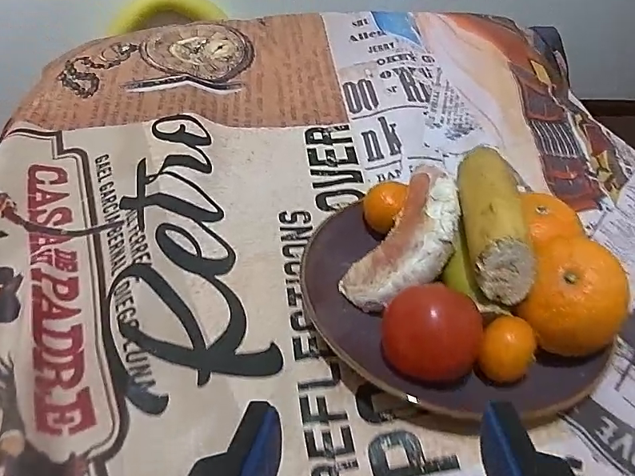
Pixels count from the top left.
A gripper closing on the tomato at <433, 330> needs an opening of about five centimetres.
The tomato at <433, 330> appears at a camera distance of twenty-two centimetres.
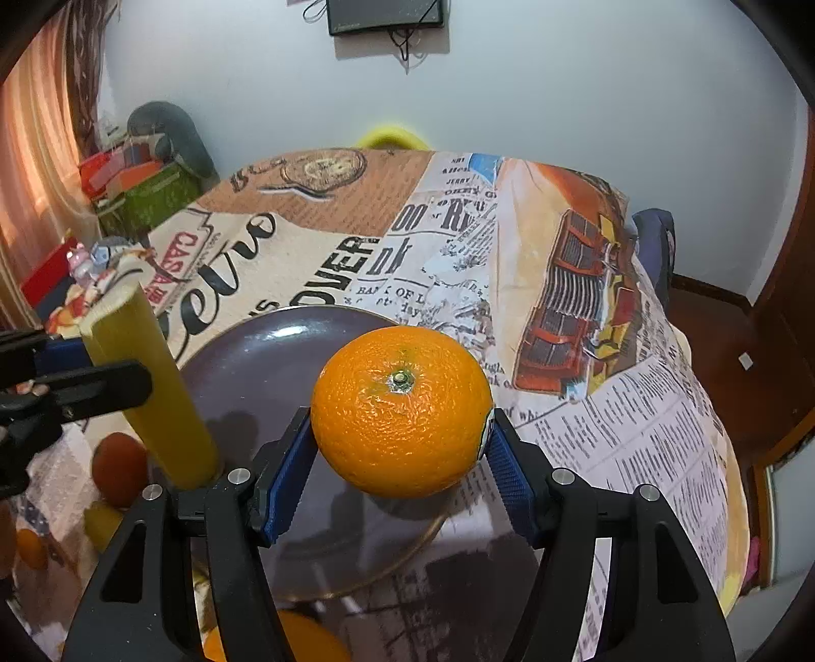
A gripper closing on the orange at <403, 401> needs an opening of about six centimetres.
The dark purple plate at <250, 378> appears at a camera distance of twenty centimetres.
